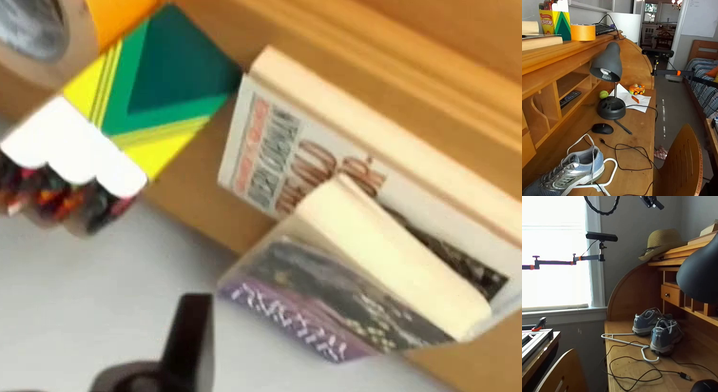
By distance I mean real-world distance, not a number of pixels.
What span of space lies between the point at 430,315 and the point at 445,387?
0.213 m

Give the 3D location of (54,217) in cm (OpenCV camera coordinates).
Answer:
(-10.6, 1.1, 35.6)

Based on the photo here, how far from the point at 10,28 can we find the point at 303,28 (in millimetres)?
161

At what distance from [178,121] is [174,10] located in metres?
0.062

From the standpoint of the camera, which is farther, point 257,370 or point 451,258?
point 257,370

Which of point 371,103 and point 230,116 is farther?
point 230,116

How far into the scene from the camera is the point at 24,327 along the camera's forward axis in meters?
0.495

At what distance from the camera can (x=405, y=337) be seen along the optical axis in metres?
0.373

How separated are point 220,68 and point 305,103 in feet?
0.182

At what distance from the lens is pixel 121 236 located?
1.815ft

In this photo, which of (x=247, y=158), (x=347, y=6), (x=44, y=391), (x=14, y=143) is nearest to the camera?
(x=14, y=143)

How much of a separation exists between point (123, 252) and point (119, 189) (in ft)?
0.778

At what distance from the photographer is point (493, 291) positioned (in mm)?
353

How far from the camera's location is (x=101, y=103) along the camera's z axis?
326 mm

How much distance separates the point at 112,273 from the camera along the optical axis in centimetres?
53.3

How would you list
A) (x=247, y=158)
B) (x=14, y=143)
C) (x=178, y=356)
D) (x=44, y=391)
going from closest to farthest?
(x=178, y=356) → (x=14, y=143) → (x=247, y=158) → (x=44, y=391)

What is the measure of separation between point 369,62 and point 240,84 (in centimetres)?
7.4

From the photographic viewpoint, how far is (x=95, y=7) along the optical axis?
33.1 cm

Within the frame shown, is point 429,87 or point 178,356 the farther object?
point 429,87

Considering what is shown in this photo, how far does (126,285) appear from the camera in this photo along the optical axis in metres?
0.528

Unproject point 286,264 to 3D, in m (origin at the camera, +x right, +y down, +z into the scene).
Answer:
(0.014, 0.036, 0.364)

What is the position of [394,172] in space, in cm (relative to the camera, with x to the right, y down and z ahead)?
(6.3, -1.1, 32.9)

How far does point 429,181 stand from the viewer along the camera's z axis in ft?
1.082
